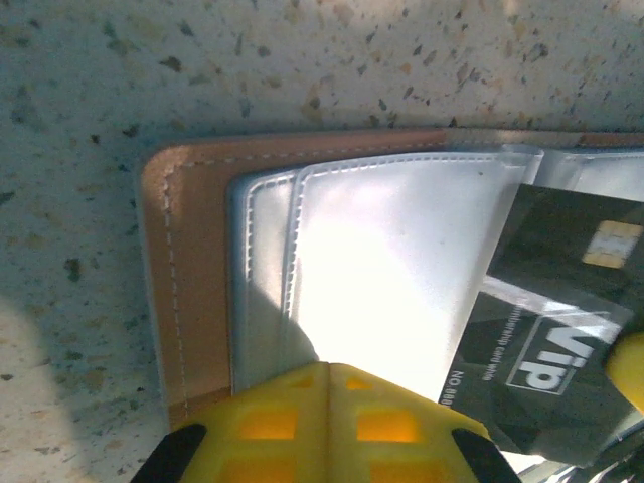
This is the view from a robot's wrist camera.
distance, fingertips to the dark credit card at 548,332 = 6.0cm
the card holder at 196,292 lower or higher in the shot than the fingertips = higher
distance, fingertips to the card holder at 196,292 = 4.3cm
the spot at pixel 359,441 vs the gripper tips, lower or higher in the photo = lower
